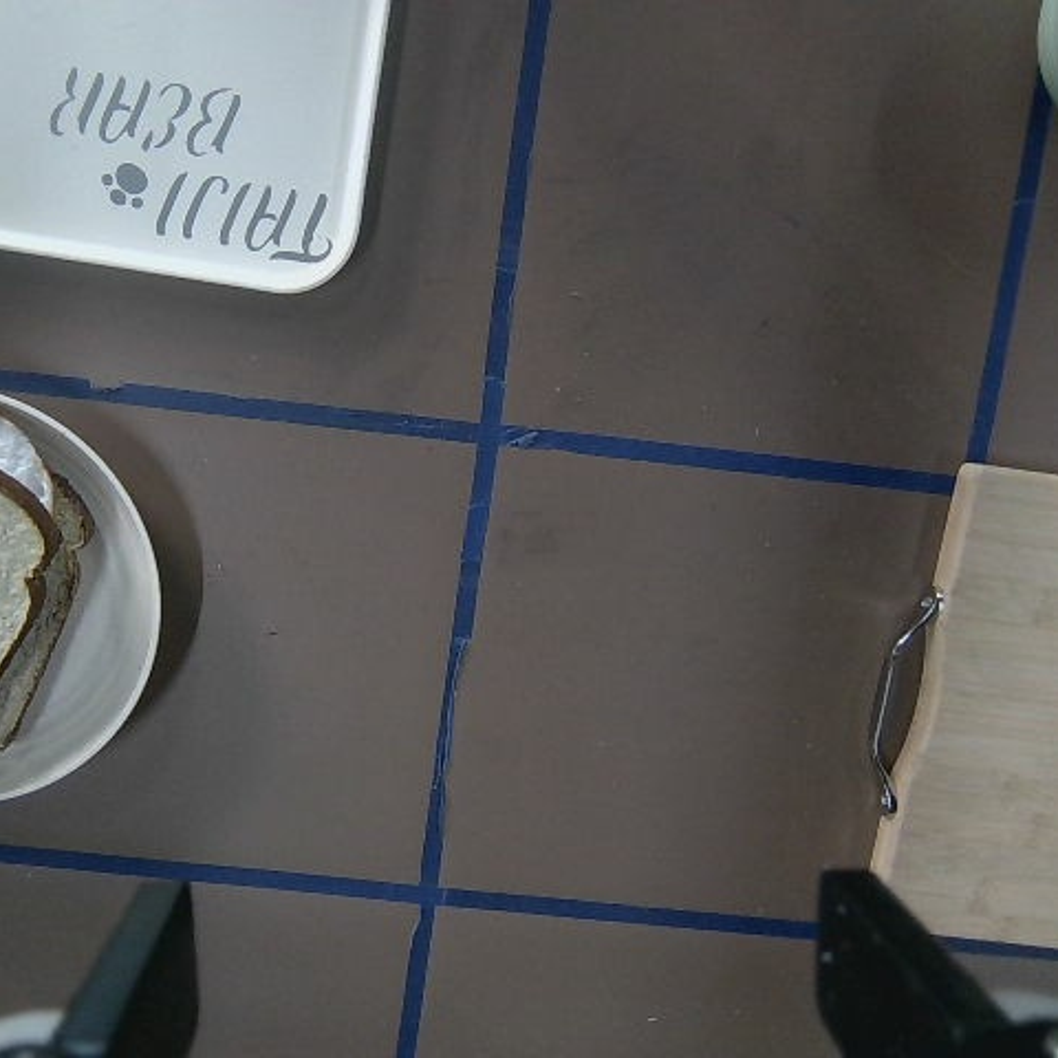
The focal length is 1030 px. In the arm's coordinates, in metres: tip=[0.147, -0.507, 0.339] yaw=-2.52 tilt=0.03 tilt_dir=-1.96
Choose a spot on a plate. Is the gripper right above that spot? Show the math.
Plate: at (102, 660)
Going straight down, the gripper lands at: (435, 580)
Error right in the picture ≈ -0.161 m
Error up in the picture ≈ -0.034 m
Picture right, in the arm's axes = (cos(yaw), sin(yaw)) = (cos(-2.52), sin(-2.52)) = (-0.813, -0.582)
Picture up, in the arm's axes = (-sin(yaw), cos(yaw)) = (0.582, -0.813)
Move = error right × picture right + error up × picture up = -0.161 × (-0.813, -0.582) + (-0.034) × (0.582, -0.813) = (0.111, 0.121) m
Goal = tip + move = (0.147, -0.507) + (0.111, 0.121) = (0.258, -0.386) m
Length of the move = √(0.111² + 0.121²) = 0.164 m
Lined up (within 0.02 m)? 0.164 ≥ 0.02, so no
